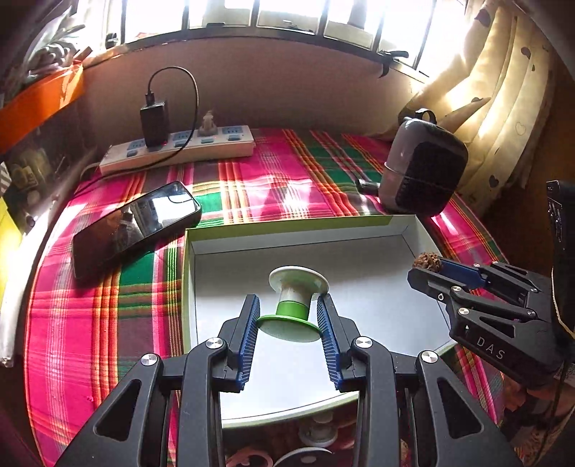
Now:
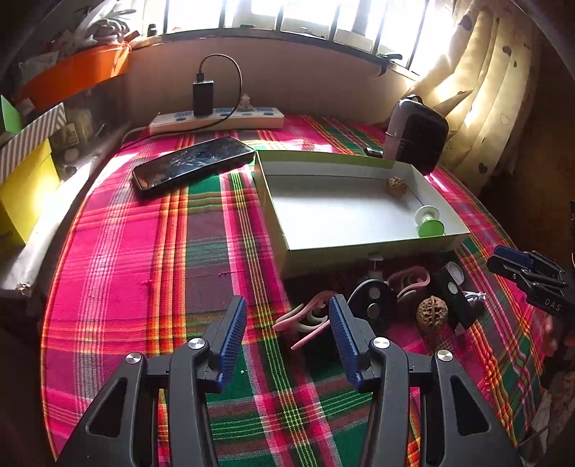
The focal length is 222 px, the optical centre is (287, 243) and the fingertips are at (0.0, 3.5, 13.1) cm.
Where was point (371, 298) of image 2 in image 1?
[304, 462]
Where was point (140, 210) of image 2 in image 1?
[77, 303]
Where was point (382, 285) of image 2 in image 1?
[319, 454]
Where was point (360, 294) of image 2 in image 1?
[291, 460]
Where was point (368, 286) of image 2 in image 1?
[300, 455]
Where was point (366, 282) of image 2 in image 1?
[299, 451]
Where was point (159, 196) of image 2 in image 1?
[93, 284]
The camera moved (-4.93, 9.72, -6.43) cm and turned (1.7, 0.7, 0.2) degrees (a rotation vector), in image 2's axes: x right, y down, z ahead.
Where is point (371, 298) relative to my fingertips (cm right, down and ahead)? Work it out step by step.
Match in image 1: (304, 462)
Lens distortion: too large to triangulate
Depth: about 14.3 cm
Right of the camera: about 5.8 cm
Down from the camera: about 3.8 cm
Offset = (right, down, depth) - fingertips = (5.8, 3.8, 14.3) - (0.0, 3.5, 13.1) = (5.8, 0.3, 1.2) cm
Between the fingers? no
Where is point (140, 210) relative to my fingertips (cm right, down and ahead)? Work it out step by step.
Match in image 1: (77, 303)
Lens distortion: too large to triangulate
Depth: about 19.4 cm
Right of the camera: about -15.5 cm
Down from the camera: about -3.5 cm
Offset = (right, down, depth) - fingertips = (-15.5, -3.5, 19.4) - (0.0, 3.5, 13.1) = (-15.5, -7.0, 6.3) cm
Between the fingers? no
